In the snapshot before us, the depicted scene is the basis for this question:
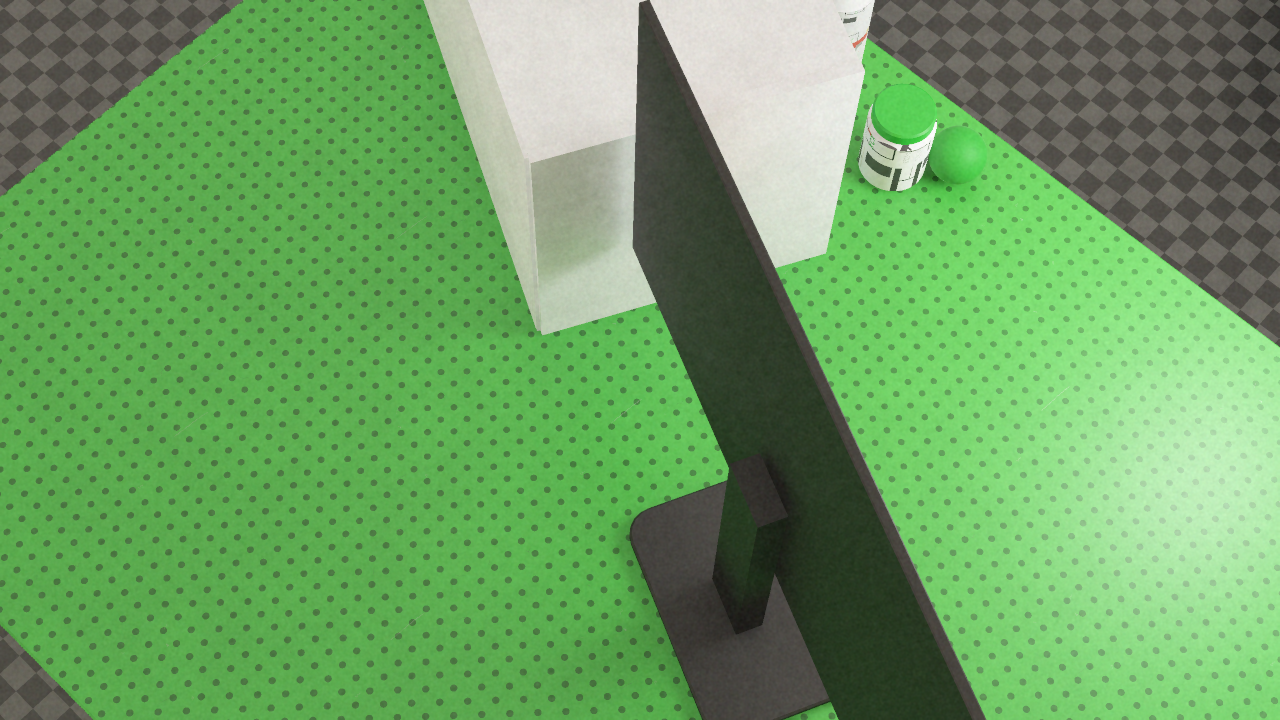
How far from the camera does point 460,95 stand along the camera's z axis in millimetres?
1909

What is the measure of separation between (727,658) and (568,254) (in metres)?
0.378

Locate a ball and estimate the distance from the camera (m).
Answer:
[958,155], 1.870 m

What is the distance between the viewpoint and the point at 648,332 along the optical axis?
72.58 inches

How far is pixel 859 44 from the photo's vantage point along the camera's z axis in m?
1.923

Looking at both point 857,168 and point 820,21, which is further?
point 857,168

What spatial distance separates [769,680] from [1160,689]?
341 millimetres

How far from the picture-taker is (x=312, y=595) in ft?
5.674

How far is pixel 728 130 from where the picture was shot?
161.2 cm

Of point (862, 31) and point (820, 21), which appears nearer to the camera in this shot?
point (820, 21)

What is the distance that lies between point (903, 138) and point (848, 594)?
1.938ft

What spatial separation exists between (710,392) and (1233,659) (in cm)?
53.1

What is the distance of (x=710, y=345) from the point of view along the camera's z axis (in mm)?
1542

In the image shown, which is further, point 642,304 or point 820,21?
point 642,304

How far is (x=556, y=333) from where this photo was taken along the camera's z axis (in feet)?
6.042

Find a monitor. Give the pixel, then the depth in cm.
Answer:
(785, 474), 143.9 cm

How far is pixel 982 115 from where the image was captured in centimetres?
292.2

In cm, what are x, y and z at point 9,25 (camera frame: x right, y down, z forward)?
(-95.2, -50.5, 296.3)

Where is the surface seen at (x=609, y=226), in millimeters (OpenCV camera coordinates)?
(-26, -115, 1692)
